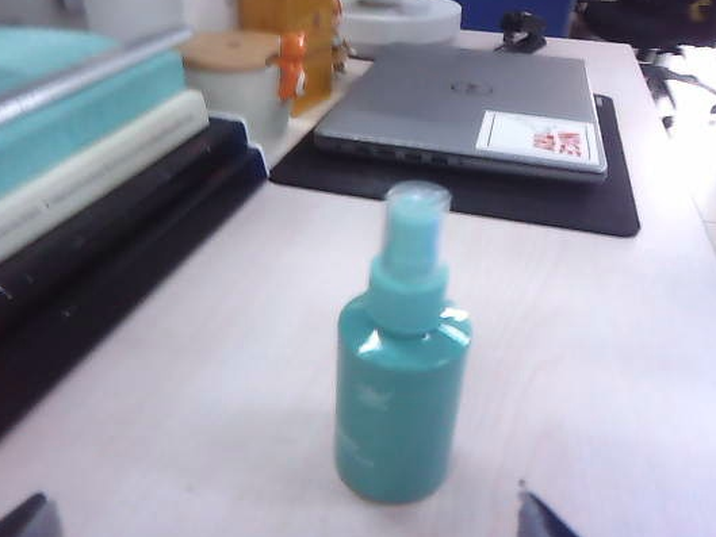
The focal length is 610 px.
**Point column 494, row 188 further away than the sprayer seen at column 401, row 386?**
yes

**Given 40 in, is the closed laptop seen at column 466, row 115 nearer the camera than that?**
yes

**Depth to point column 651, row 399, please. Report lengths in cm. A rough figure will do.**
29 cm

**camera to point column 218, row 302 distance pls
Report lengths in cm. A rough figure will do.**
34 cm

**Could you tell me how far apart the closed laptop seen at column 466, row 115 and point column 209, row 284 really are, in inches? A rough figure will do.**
12 in

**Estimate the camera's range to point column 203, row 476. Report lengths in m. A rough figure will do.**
0.24 m

